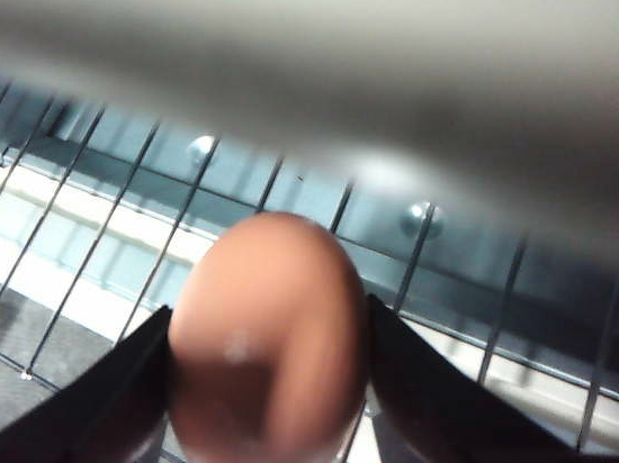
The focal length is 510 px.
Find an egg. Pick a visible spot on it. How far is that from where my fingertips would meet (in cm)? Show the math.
Where the fingertips would meet: pixel (271, 313), depth ≈ 12.3 cm
Egg: pixel (267, 328), depth ≈ 8.7 cm
Ahead = object depth - fingertip depth = 8.7 - 12.3 = -3.6 cm
Right of the fingertips ≈ -0.1 cm
Down from the fingertips ≈ -0.6 cm
Straight-line distance = √(ahead² + right² + down²) = √((-3.6)² + (-0.1)² + (-0.6)²) = 3.7 cm
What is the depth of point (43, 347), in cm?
23.1
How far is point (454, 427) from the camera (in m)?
0.070
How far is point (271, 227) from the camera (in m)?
0.103
